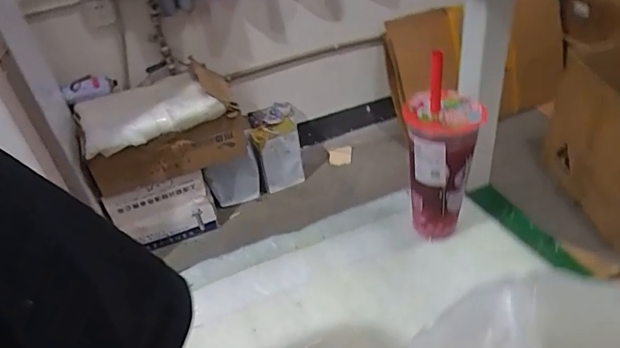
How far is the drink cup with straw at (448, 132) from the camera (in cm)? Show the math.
Opposite edges: (438, 50), (429, 238)
True size ≈ 22.6 cm
Size in pixels = √((438 - 429)² + (238 - 50)²) = 188 px
Focal length ≈ 490 px
Distance from the camera = focal length · true size / size in pixels = 490 · 22.6 / 188 = 58.9 cm
